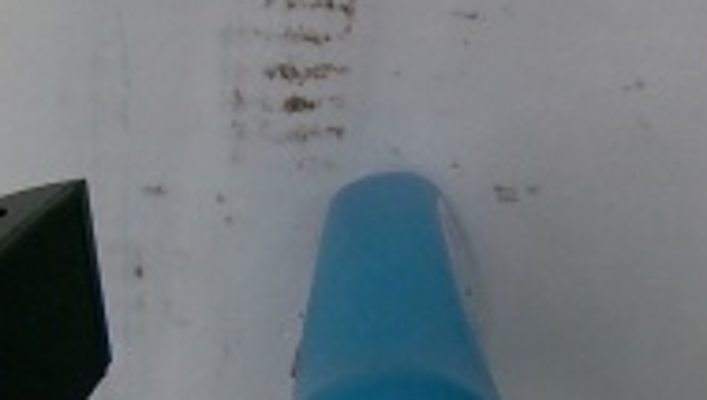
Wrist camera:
1. How far do you reckon the surface at column 649, row 241 is from the surface at column 450, row 143?
8.3cm
2. Is the surface at column 435, row 218 less than 50cm out from the lens?
Yes
3. Can you tell me whether the surface at column 379, row 319 or the surface at column 450, row 143 is closer to the camera?
The surface at column 379, row 319
4. I want to know how far the surface at column 649, row 241 is from the camera.
29.5cm
5. From where this photo was taken, how far away is the surface at column 559, row 229?
29.5cm
6. Report the depth value at the surface at column 555, row 173.
29.0cm
